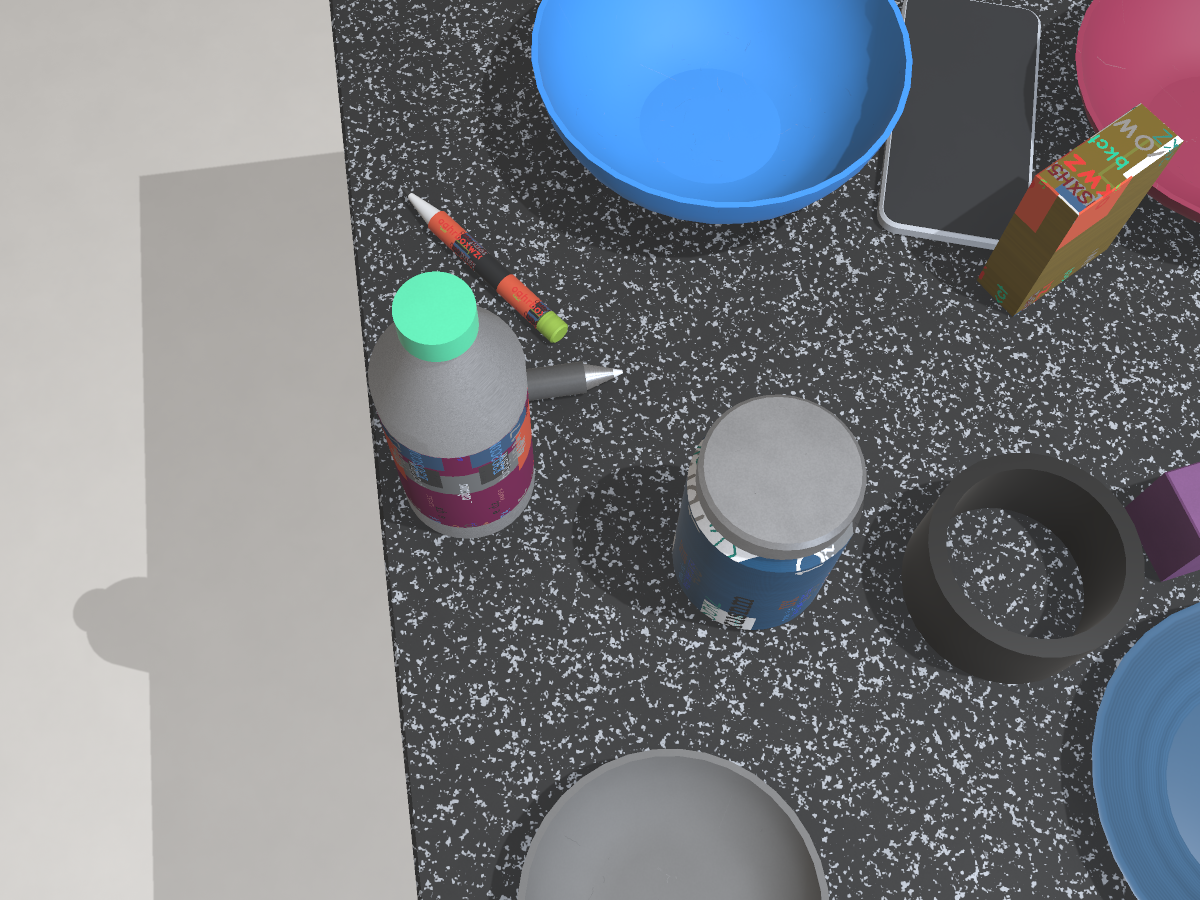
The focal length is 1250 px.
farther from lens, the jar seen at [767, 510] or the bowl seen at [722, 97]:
The bowl.
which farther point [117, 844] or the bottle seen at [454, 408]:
Point [117, 844].
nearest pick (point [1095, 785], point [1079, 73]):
Point [1095, 785].
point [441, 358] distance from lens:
0.449 metres.
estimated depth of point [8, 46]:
1.469 metres.
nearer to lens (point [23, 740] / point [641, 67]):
Point [641, 67].
